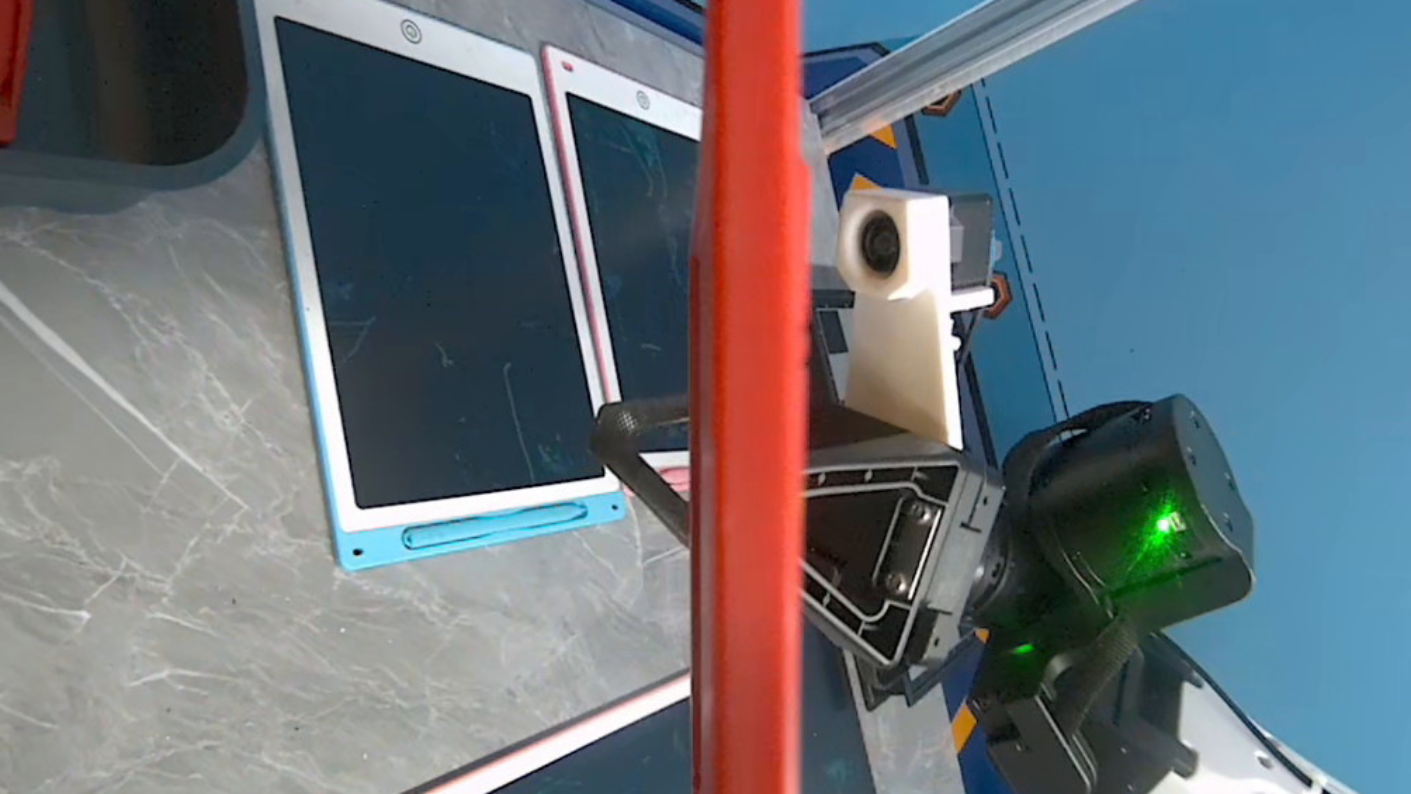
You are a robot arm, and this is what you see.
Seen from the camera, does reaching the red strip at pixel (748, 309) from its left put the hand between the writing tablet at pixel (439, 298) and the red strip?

Yes

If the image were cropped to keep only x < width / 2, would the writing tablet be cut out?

No

